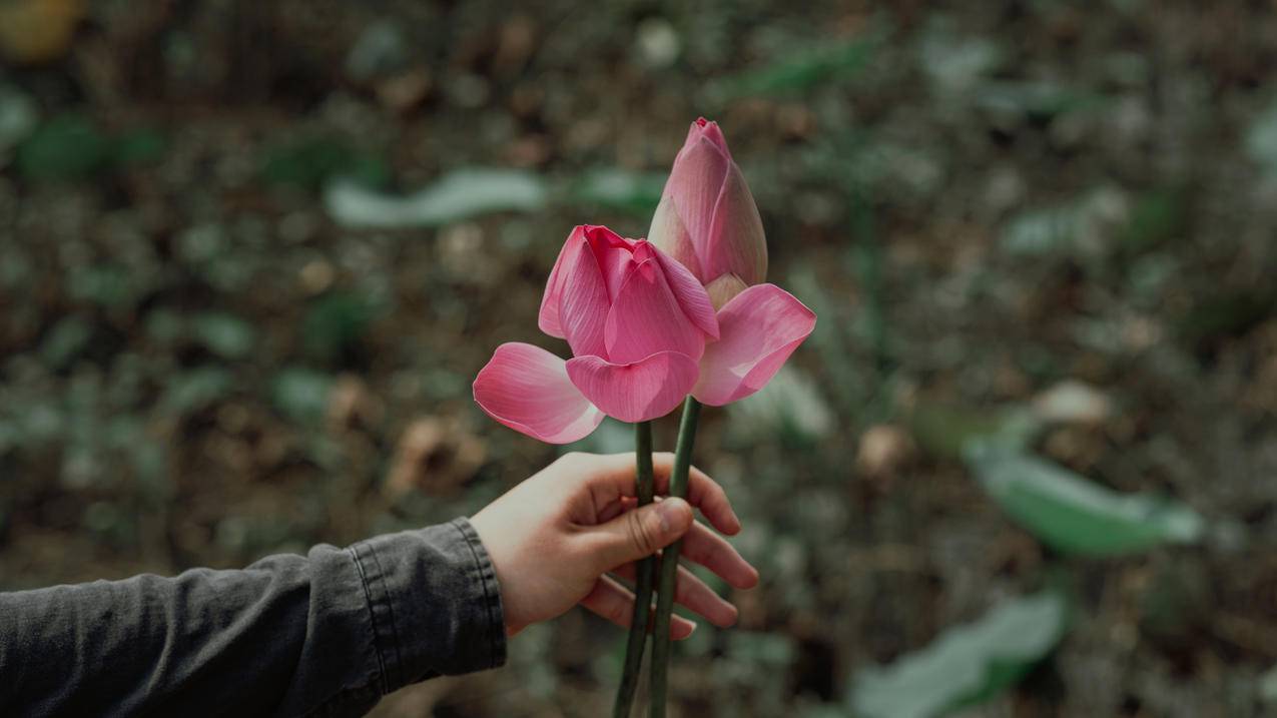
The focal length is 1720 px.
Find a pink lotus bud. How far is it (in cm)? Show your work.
Location: (711, 217)
Edge pixels: (693, 123), (729, 299)
Size in pixels = √((729 - 693)² + (299 - 123)²) = 180 px
Actual size ≈ 11.2 cm
Distance from the camera = focal length · actual size / size in pixels = 1720 · 11.2 / 180 = 107.0 cm
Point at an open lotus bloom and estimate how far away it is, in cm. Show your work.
Location: (635, 342)
Edge pixels: (479, 374), (808, 309)
Size in pixels = √((808 - 479)² + (374 - 309)²) = 335 px
Actual size ≈ 20.2 cm
Distance from the camera = focal length · actual size / size in pixels = 1720 · 20.2 / 335 = 103.7 cm
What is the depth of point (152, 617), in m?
1.22
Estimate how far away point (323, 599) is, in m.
1.22
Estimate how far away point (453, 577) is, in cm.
121.9
